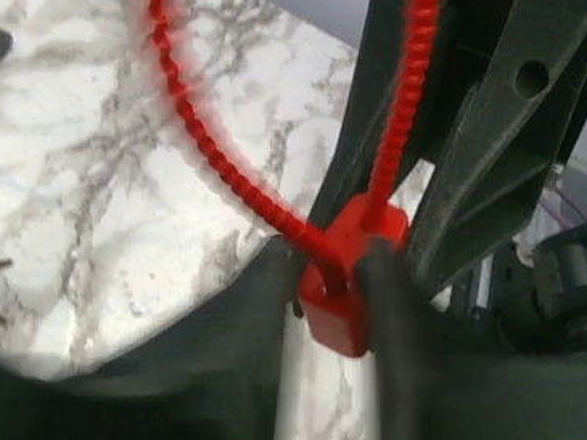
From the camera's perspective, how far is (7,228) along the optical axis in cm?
49.0

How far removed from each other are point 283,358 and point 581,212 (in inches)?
27.47

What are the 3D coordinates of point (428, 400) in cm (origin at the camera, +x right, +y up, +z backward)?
(0.8, -1.1, -3.9)

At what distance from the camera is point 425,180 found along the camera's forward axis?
25.88 inches

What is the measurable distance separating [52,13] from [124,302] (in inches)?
11.66

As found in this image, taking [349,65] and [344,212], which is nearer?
[344,212]

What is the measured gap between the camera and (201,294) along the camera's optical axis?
51.6 cm

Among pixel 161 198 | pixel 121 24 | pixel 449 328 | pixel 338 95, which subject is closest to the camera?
pixel 449 328

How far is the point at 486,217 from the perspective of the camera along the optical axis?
7.46 inches

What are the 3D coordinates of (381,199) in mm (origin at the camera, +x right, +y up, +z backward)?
(21, 5, -151)

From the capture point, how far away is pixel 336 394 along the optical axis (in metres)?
0.512

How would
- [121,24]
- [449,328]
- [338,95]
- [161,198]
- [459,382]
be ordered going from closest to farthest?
[459,382] → [449,328] → [161,198] → [121,24] → [338,95]

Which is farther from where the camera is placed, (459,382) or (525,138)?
(525,138)

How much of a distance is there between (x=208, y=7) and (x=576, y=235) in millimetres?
443

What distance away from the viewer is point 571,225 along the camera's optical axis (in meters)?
0.696

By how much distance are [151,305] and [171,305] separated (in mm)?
14

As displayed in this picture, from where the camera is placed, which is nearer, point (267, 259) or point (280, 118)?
point (267, 259)

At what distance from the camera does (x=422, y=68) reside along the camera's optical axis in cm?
12.5

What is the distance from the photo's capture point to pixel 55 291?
1.573 ft

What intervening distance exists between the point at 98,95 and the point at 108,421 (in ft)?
1.866

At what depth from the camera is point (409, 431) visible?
0.157 feet

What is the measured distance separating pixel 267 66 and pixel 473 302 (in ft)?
1.049

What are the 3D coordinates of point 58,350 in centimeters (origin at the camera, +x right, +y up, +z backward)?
(-16.1, -9.0, -46.0)
